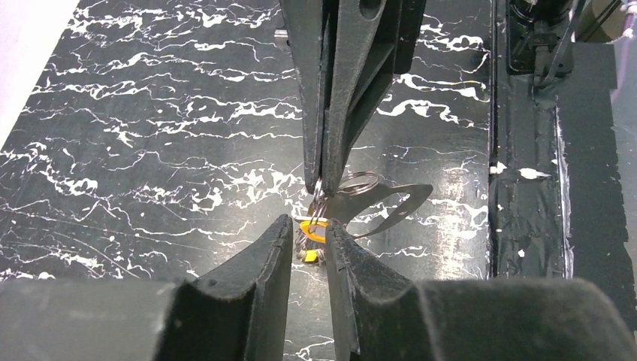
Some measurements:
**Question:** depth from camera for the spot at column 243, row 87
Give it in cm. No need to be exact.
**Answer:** 46

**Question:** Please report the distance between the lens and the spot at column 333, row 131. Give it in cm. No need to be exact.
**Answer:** 14

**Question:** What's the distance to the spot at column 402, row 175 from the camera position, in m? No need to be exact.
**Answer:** 0.38

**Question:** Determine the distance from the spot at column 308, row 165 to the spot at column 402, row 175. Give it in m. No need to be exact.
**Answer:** 0.26

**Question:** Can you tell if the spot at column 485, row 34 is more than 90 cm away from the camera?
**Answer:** no

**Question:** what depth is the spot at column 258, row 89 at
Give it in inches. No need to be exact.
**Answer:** 18

